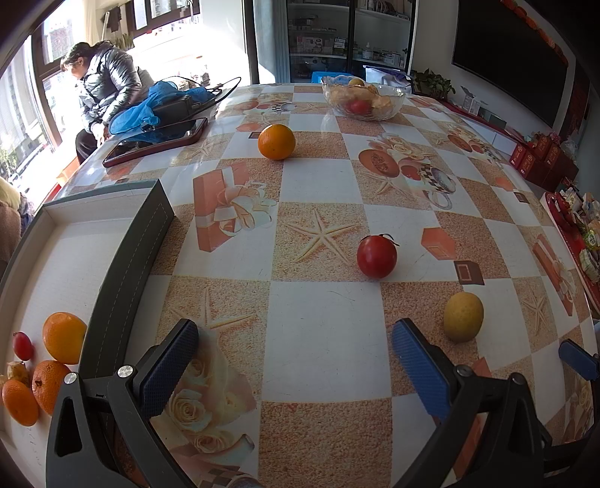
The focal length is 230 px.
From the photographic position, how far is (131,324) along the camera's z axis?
0.351 feet

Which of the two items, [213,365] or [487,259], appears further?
[487,259]

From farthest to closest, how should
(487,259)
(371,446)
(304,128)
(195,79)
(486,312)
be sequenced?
(195,79), (304,128), (487,259), (486,312), (371,446)

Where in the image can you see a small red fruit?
(23,344)

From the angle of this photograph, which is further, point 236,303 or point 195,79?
point 195,79

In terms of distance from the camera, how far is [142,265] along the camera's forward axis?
0.120 meters

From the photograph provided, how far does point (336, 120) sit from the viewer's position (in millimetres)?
265

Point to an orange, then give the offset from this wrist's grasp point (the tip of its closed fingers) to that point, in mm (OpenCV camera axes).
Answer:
(276, 142), offset (-15, -132, 50)

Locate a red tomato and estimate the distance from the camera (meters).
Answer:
(376, 256), 0.116 meters

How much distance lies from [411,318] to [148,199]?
0.568 feet

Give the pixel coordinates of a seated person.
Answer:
(107,90)

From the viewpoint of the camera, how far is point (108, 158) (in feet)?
0.745

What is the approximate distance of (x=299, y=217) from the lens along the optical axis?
6.17 inches

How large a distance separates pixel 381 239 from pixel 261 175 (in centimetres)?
11.7

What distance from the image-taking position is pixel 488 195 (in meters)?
0.183

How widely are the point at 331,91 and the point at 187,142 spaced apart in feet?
0.647

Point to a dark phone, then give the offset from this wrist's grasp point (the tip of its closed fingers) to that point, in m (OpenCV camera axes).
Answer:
(156, 142), offset (-0.181, -0.184, 0.106)

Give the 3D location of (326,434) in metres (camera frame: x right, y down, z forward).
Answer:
(0.014, 0.081, 0.081)

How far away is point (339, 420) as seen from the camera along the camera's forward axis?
0.278 feet

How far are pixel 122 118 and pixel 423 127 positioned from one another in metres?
0.516

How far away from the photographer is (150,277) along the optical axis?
0.423 feet

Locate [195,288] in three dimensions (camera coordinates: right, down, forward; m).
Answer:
(-0.058, 0.019, 0.125)

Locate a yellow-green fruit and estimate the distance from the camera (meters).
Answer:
(463, 316), 0.092 meters
